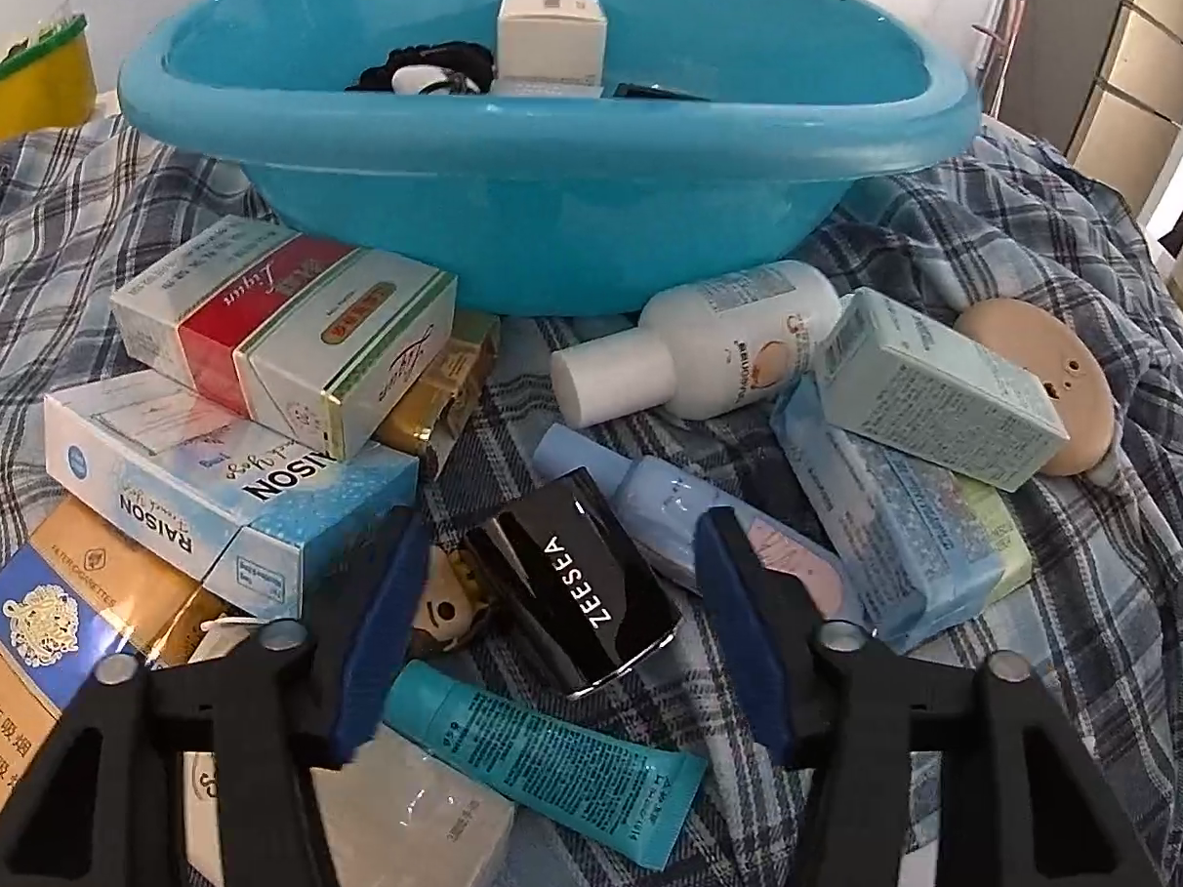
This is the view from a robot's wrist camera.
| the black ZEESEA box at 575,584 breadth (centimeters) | 3 |
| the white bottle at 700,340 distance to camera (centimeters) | 16 |
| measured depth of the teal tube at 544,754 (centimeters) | 10 |
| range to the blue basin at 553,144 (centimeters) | 10 |
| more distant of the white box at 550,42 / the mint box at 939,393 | white box |
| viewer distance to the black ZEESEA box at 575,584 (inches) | 4 |
